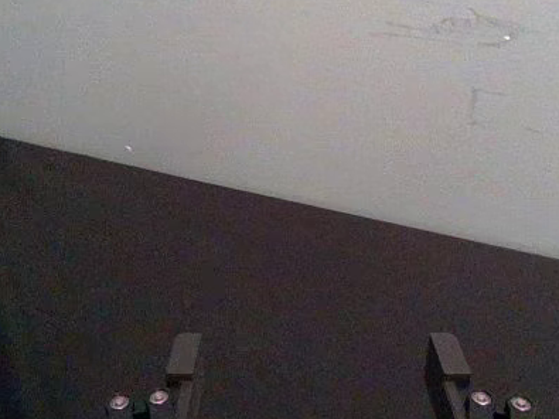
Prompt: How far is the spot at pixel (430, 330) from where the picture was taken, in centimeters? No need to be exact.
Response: 34cm, roughly.

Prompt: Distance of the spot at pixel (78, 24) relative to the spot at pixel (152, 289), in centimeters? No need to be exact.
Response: Looks like 21cm.

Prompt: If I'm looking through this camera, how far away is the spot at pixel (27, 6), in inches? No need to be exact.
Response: 16in from the camera.

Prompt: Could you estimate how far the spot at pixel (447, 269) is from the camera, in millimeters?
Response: 386mm, roughly.

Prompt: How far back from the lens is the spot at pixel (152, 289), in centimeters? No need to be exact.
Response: It's about 34cm away.

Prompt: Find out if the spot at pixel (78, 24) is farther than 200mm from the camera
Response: yes

